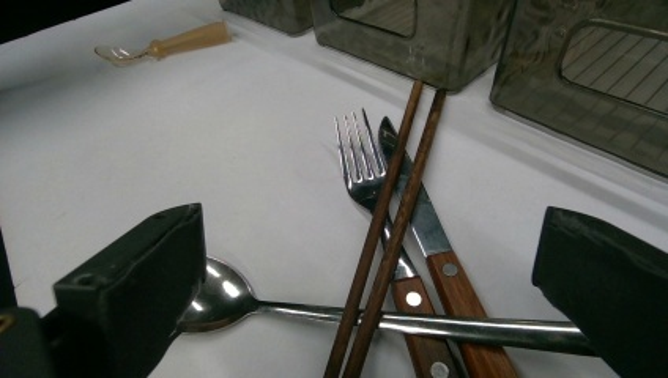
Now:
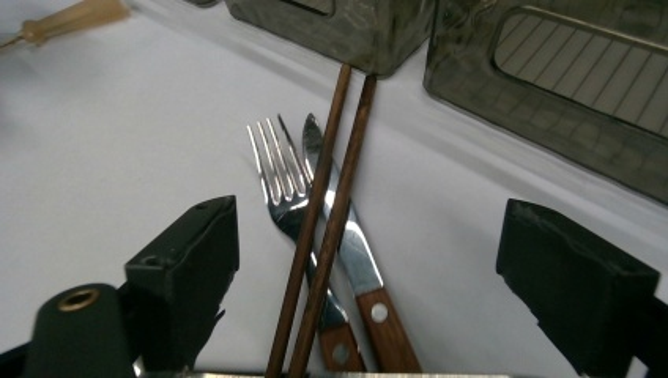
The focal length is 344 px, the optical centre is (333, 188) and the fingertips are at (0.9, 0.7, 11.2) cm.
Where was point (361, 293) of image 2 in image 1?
[432, 254]
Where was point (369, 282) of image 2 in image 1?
[439, 247]
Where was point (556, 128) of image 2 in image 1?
[623, 135]
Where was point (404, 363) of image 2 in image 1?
[473, 309]
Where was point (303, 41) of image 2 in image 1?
[380, 62]
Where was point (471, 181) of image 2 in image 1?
[535, 178]
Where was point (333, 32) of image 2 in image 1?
[410, 53]
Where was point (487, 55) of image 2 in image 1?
[555, 68]
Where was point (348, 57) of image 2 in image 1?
[421, 75]
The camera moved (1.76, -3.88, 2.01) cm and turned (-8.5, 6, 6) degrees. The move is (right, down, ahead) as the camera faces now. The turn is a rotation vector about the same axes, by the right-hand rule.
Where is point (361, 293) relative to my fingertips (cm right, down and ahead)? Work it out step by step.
Match in image 1: (432, 254)
Lens distortion: small
Without the rotation = (432, 254) rotated by (8.5, -6, -6) degrees = (396, 193)
Disparity in y = 193 - 293 = -100 px
Pixels from centre = 193 - 188 = 5 px
Depth = (focal length × move down - pixels from centre × move ahead) / disparity = (344 × (-3.88) - 5 × 2.01) / (-100) = (-1334.72 - 10.05) / (-100) = -1344.77 / (-100) = 13.4 cm
Right of the camera = (x - centre x) × depth / focal length = (361 - 333) × 13.4 / 344 = 1.1 cm
Down from the camera = (y - centre y) × depth / focal length = (293 - 188) × 13.4 / 344 = 4.1 cm
From the fingertips = (right, down, depth) - fingertips = (1.1, 4.1, 13.4) - (0.9, 0.7, 11.2) = (0.2, 3.4, 2.2) cm
Between the fingers? no
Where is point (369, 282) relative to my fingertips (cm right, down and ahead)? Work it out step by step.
Match in image 1: (439, 247)
Lens distortion: small
Without the rotation = (439, 247) rotated by (8.5, -6, -6) degrees = (402, 186)
Disparity in y = 186 - 282 = -96 px
Pixels from centre = 186 - 188 = -2 px
Depth = (focal length × move down - pixels from centre × move ahead) / disparity = (344 × (-3.88) - (-2) × 2.01) / (-96) = (-1334.72 - (-4.02)) / (-96) = -1330.7 / (-96) = 13.9 cm
Right of the camera = (x - centre x) × depth / focal length = (369 - 333) × 13.9 / 344 = 1.5 cm
Down from the camera = (y - centre y) × depth / focal length = (282 - 188) × 13.9 / 344 = 3.8 cm
From the fingertips = (right, down, depth) - fingertips = (1.5, 3.8, 13.9) - (0.9, 0.7, 11.2) = (0.6, 3.1, 2.7) cm
Between the fingers? no
